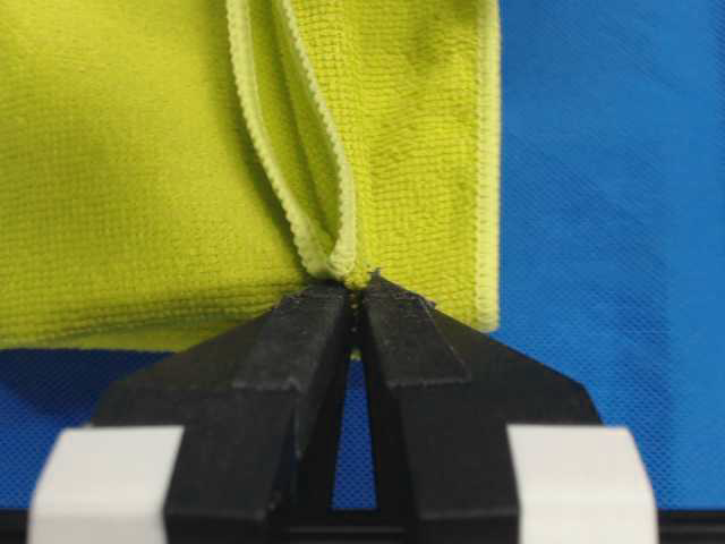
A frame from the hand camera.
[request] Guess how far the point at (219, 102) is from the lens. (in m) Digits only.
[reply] 0.16
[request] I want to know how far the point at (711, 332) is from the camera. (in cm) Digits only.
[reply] 16
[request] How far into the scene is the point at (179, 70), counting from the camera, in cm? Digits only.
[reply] 16
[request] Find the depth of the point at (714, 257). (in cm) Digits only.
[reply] 16
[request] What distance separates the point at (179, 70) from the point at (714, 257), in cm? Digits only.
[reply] 13
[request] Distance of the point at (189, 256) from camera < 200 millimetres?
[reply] yes
